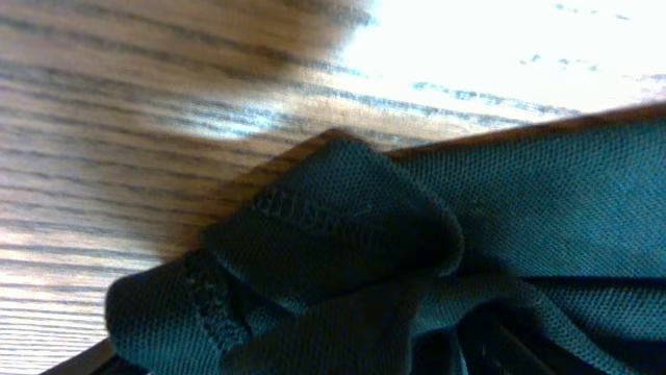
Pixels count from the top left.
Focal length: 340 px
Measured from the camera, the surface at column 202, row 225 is 7.9 cm away.
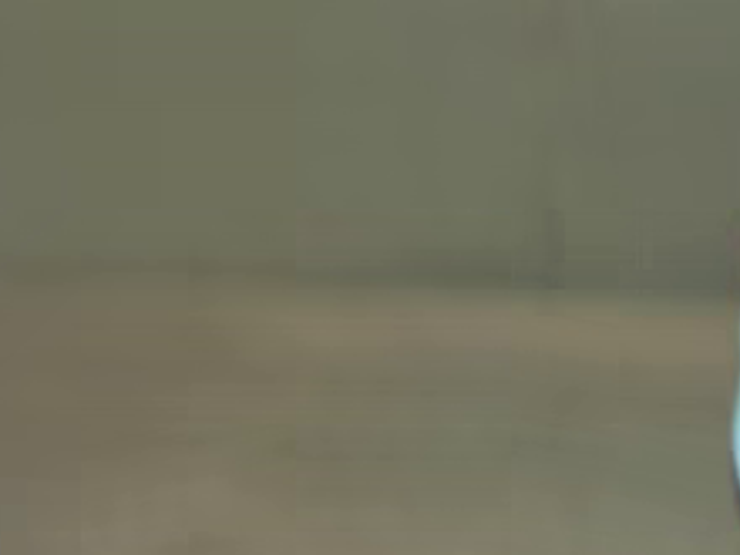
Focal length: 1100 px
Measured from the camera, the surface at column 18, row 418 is 58.0 cm away.
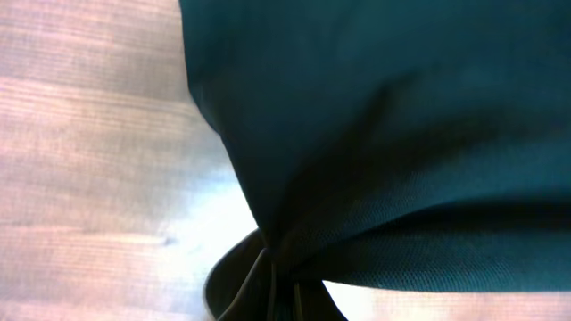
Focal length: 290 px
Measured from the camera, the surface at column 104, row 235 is 33.5 cm away.
